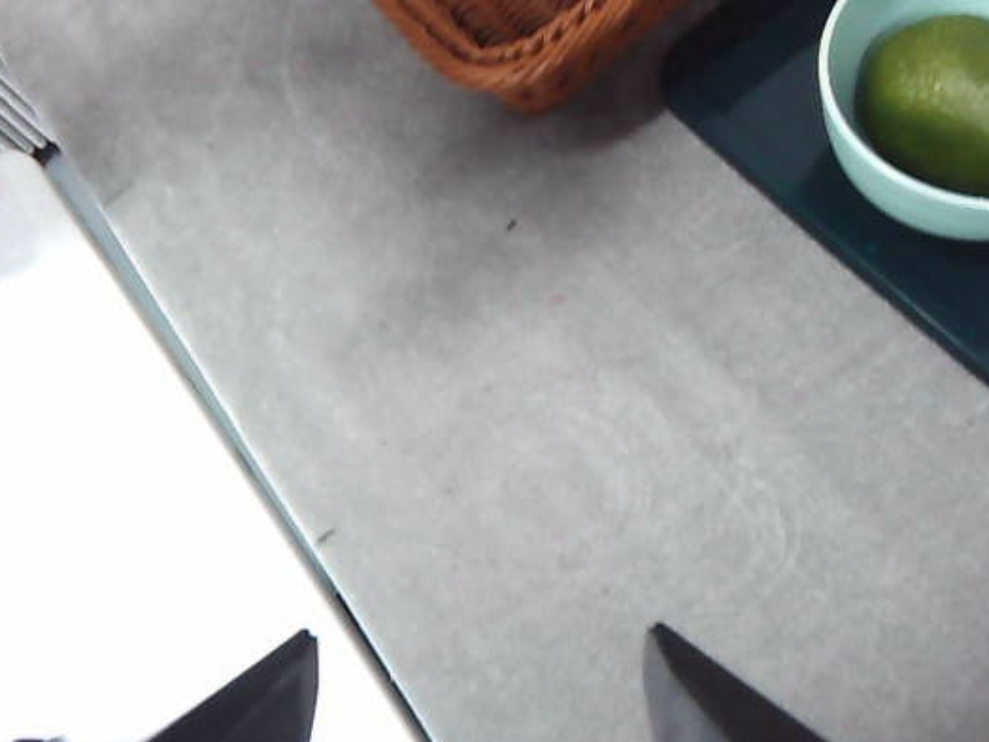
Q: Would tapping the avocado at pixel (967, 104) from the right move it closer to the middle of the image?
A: yes
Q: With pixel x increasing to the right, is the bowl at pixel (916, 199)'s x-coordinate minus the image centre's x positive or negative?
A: positive
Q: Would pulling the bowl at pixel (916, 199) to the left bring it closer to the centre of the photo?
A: yes
